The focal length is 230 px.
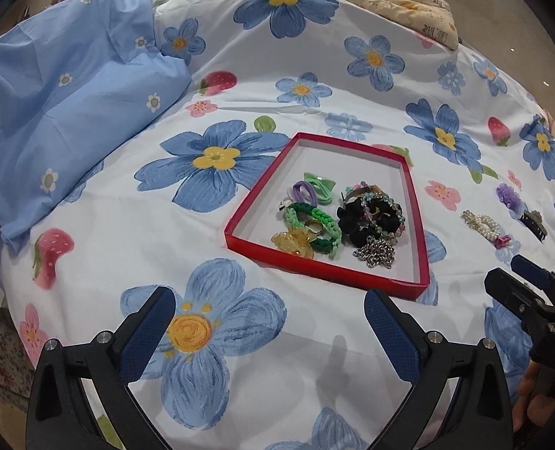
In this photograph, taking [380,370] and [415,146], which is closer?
[380,370]

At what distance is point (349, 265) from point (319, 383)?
137mm

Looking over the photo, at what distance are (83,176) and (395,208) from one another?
1.789 feet

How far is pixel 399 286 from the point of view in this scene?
7.11 inches

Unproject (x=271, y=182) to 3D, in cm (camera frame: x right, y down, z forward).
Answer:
(-0.8, -6.1, 32.1)

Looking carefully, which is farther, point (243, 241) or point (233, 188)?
point (233, 188)

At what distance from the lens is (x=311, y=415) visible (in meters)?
0.101

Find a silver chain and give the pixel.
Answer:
(377, 255)

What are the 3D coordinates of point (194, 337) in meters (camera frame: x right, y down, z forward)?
(-0.061, 0.084, 0.145)

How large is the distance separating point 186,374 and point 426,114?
758mm

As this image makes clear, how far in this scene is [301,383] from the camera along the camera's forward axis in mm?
115

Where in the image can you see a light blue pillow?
[60,106]

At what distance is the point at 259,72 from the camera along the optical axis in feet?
1.711

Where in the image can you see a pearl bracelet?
[483,225]

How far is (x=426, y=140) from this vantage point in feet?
1.494

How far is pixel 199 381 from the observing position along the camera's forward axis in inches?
4.39

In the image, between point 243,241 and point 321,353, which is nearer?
point 321,353

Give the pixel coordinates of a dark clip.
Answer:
(535, 222)

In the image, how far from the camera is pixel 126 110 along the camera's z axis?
38.1cm

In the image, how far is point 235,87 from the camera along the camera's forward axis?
1.771 feet

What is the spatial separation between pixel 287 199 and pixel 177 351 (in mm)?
225

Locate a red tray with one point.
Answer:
(240,238)
